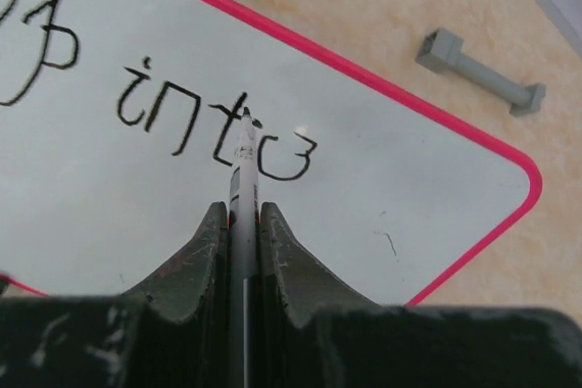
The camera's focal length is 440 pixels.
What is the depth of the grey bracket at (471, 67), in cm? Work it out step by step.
Real size ≈ 14.1 cm
Opposite edges: (423, 41), (540, 105)
Size in the image = √((540 − 423)² + (105 − 41)²) = 133 px
Distance = focal length × real size / size in the image = 440 × 14.1 / 133 = 46.6 cm
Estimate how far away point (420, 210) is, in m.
0.249
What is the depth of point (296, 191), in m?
0.257
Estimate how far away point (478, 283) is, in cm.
46.5
